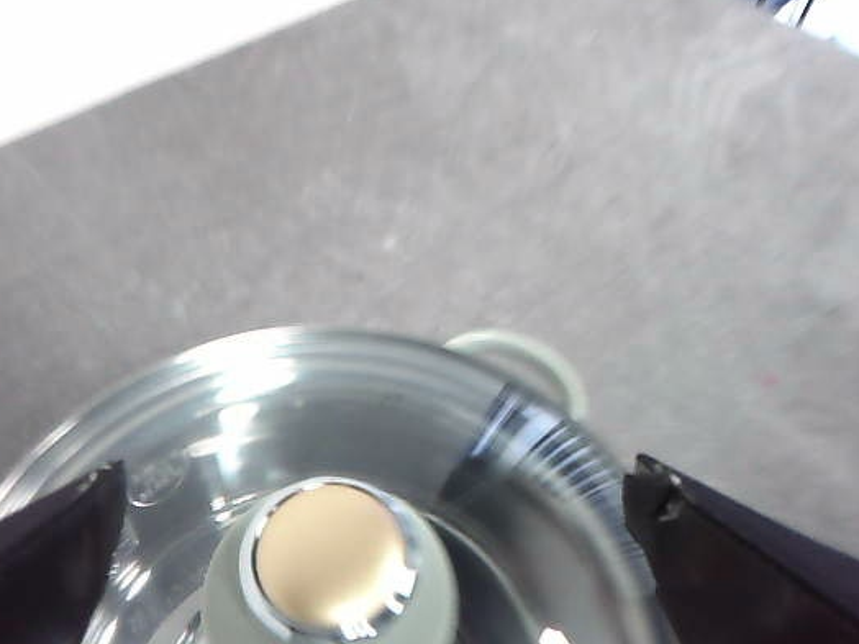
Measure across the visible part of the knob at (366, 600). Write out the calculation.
Real size: about 7.1 cm
Edge pixels: (205, 600), (456, 600)
Size in the image = 456 - 205 = 251 px
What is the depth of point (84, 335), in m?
0.473
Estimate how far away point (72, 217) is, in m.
0.540
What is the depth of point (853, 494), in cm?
43.1
